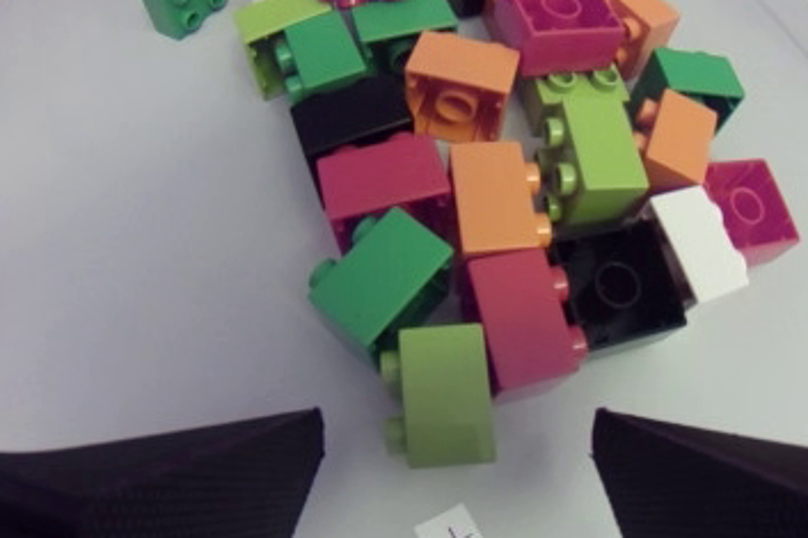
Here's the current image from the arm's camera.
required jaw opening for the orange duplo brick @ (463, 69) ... 31 mm
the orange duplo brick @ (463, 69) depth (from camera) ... 143 mm
